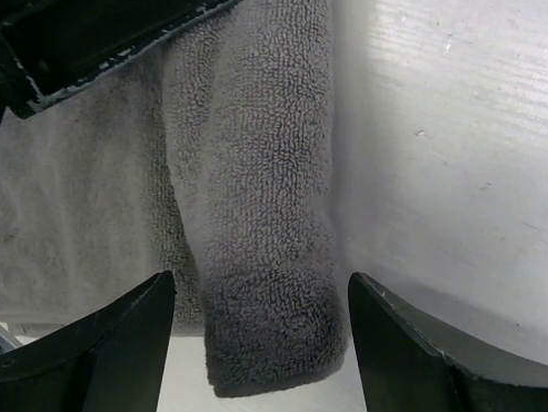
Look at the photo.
Depth ordering question: the spot at 196,254 in front of the spot at 136,283 relative to the camera? Answer yes or no.
yes
How far back from the lens is the spot at 319,311 (millimeters)?
Roughly 138 millimeters from the viewpoint.
At what distance from the camera does the spot at 238,319 appear (millimeters)?
138 millimeters, roughly.
Am I right that the spot at 235,131 is closer to the camera than the spot at 15,203, or not? Answer yes or no.
yes
what is distance of the spot at 418,368 to the camera
Measure in millimeters.
The camera is 83 millimeters from the spot at 418,368.
how far the spot at 238,319 from the spot at 15,203
Measure in millimeters.
It comes to 191 millimeters.
